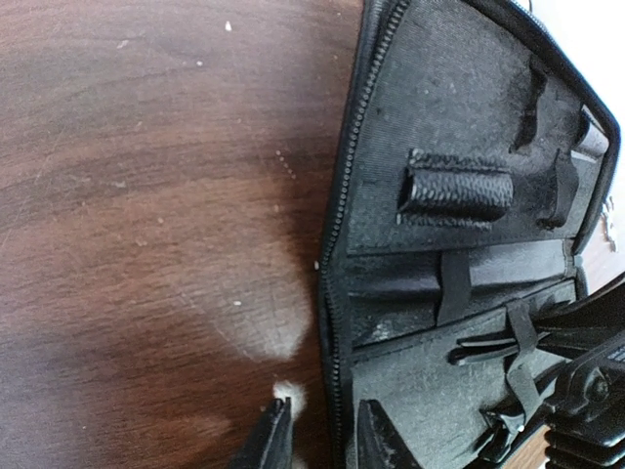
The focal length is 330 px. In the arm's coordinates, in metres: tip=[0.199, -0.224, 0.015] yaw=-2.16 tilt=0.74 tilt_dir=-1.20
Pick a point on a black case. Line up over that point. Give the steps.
Black case: pixel (479, 150)
Spot straight below the gripper: (311, 406)
Gap right in the picture ≈ 0.049 m
Gap up in the picture ≈ 0.088 m
Picture right, in the arm's axes = (cos(yaw), sin(yaw)) = (cos(-2.16), sin(-2.16)) = (-0.556, -0.831)
Picture up, in the arm's axes = (-sin(yaw), cos(yaw)) = (0.831, -0.556)
Move = gap right × picture right + gap up × picture up = 0.049 × (-0.556, -0.831) + 0.088 × (0.831, -0.556) = (0.046, -0.090) m
Target = tip + move = (0.199, -0.224) + (0.046, -0.090) = (0.245, -0.314) m
Length of the move = √(0.046² + (-0.090)²) = 0.101 m
Lined up before the move (within 0.02 m)? 0.101 ≥ 0.02, so no
